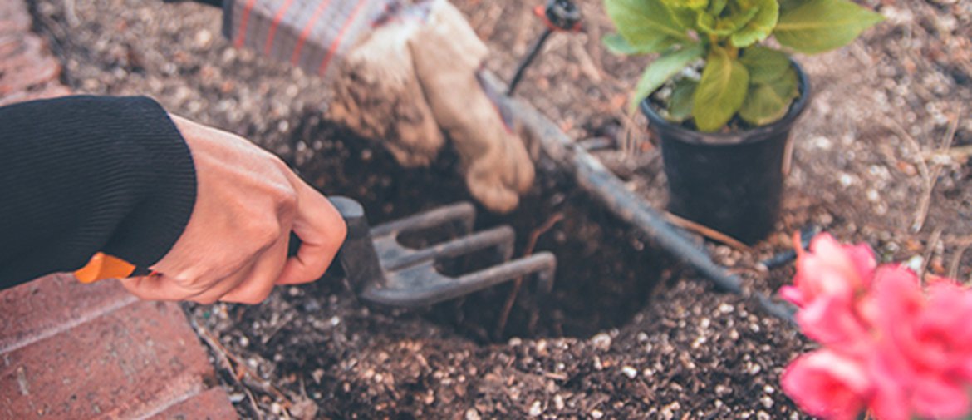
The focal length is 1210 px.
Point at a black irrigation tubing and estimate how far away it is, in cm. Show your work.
Location: (629, 205)
Endpoints: (483, 79), (795, 323)
Span in pixels = √((795 - 483)² + (323 - 79)²) = 396 px
Actual span ≈ 31.6 cm
Distance = focal length × actual span / span in pixels = 1210 × 31.6 / 396 = 96.6 cm
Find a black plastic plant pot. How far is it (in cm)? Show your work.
Location: (728, 170)
Endpoints: (668, 185), (788, 156)
Span in pixels = √((788 - 668)² + (185 - 156)²) = 123 px
Actual span ≈ 9.2 cm
Distance = focal length × actual span / span in pixels = 1210 × 9.2 / 123 = 90.5 cm
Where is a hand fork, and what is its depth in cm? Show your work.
Location: (424, 264)
Endpoints: (292, 247), (556, 264)
Span in pixels = √((556 - 292)² + (264 - 247)²) = 265 px
Actual span ≈ 18.8 cm
Distance = focal length × actual span / span in pixels = 1210 × 18.8 / 265 = 85.8 cm
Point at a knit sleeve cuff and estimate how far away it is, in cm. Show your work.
Location: (158, 189)
Endpoints: (146, 266), (161, 107)
Span in pixels = √((161 - 146)² + (266 - 107)²) = 160 px
Actual span ≈ 8.3 cm
Distance = focal length × actual span / span in pixels = 1210 × 8.3 / 160 = 62.8 cm
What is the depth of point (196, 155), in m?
0.642
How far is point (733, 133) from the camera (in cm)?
83.9
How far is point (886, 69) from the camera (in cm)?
108.5
